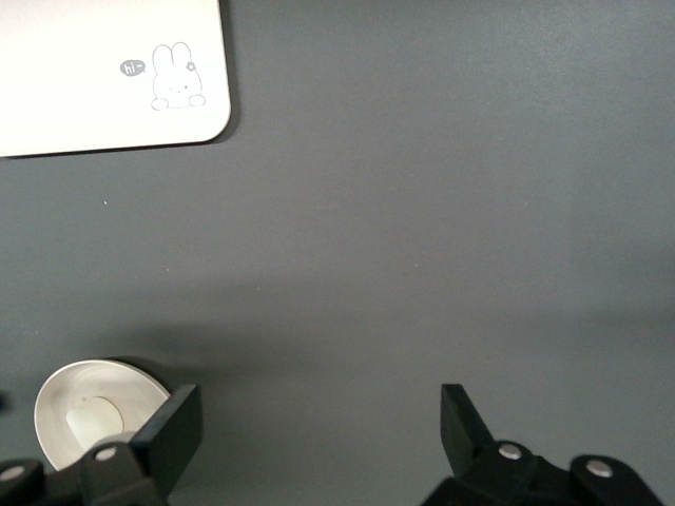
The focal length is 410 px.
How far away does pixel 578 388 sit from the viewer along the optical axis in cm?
44.6

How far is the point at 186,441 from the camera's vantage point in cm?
13.9

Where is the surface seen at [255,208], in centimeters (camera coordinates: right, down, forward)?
(-9.1, -5.0, 44.0)

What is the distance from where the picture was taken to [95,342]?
1.643ft

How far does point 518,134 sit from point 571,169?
0.063 meters

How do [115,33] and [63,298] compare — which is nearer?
[115,33]

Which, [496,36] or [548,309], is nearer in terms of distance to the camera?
[496,36]

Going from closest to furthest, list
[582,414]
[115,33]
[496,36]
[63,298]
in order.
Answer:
[496,36] → [115,33] → [582,414] → [63,298]

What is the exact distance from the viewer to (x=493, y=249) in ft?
1.386

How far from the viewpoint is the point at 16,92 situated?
43.6 cm

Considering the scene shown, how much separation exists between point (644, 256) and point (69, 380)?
2.184ft

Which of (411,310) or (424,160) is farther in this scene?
(411,310)

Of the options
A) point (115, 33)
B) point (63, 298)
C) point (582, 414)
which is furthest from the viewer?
point (63, 298)

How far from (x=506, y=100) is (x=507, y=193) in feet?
0.292

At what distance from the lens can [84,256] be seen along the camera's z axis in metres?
0.476

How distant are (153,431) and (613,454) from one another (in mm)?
530

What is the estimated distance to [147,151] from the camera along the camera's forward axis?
43.9 centimetres

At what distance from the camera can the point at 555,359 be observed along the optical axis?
1.450 ft

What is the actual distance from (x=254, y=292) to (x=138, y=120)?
221mm

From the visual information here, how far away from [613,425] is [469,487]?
479 mm

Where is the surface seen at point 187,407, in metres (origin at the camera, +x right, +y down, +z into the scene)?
(-0.053, 0.053, 0.140)

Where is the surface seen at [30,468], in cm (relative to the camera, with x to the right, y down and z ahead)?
(-7.8, 5.4, 10.2)

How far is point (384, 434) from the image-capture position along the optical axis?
0.485 meters
